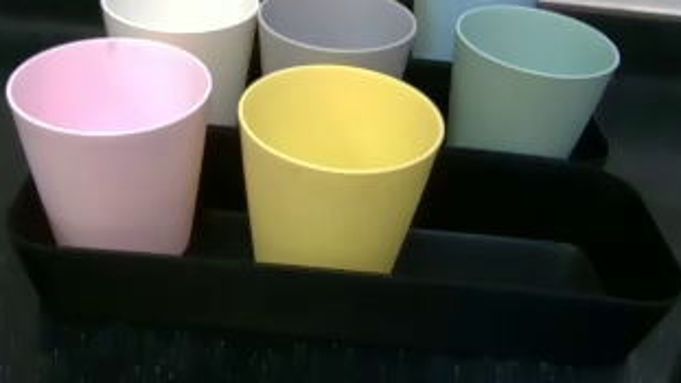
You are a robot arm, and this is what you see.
Based on the image, is the pale pink cup at <106, 95> more than 4 cm across?
1. No
2. Yes
Answer: 2
camera frame: the location of the black tray at <495, 237> relative to the yellow cup at <340, 125>, as left/right, up/down, forward/back distances?
1. right: 7.9 cm, down: 5.3 cm and forward: 5.3 cm
2. right: 7.9 cm, up: 5.3 cm and forward: 5.3 cm
3. left: 7.9 cm, down: 5.3 cm and forward: 5.3 cm
4. left: 7.9 cm, up: 5.3 cm and forward: 5.3 cm
Answer: 1
in the photo, does the pale pink cup at <106, 95> have to go down or up to get to the black tray at <495, 237>?
1. up
2. down
Answer: 2
So in this shot, is the black tray at <495, 237> right or left of the pale pink cup at <106, 95>?
1. left
2. right
Answer: 2
Is the yellow cup at <340, 125> more than 10 cm wide?
1. No
2. Yes
Answer: 1
